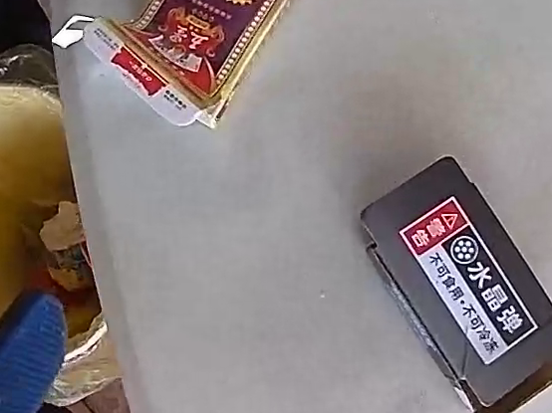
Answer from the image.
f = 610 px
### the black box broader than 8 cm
no

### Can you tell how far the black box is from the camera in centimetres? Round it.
22

